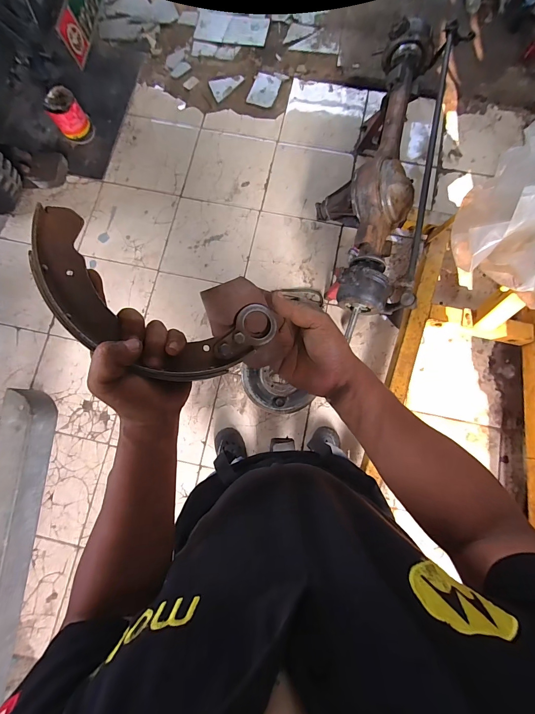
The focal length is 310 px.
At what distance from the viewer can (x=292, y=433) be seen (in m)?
1.322

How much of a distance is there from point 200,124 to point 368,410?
5.907ft

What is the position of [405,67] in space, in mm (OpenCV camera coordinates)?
(523, -1094, 1172)

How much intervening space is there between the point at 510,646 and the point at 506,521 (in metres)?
0.158

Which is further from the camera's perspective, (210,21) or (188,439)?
(210,21)

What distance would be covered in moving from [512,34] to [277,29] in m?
1.160

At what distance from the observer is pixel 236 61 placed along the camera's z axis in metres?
1.609

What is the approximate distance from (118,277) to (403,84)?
1.424m

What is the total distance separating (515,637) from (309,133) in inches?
73.26

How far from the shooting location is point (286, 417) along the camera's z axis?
1.336 metres

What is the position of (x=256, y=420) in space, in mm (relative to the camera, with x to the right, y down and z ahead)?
(-46, 278, 1350)

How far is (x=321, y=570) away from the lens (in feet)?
0.710

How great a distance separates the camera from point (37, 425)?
78.6cm

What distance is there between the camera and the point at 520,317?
128.6 cm

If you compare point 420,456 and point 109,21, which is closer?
point 420,456

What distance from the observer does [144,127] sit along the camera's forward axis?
158.2cm

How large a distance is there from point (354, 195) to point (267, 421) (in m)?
0.947

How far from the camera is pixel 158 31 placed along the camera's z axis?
5.405 feet

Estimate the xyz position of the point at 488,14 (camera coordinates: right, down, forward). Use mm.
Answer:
(1117, -1727, 1565)

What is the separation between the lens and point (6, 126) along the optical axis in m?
1.548

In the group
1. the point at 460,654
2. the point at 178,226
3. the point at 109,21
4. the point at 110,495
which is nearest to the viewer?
the point at 460,654

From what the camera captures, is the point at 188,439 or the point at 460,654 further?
the point at 188,439

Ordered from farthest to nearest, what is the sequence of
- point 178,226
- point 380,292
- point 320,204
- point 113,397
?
point 178,226
point 320,204
point 380,292
point 113,397
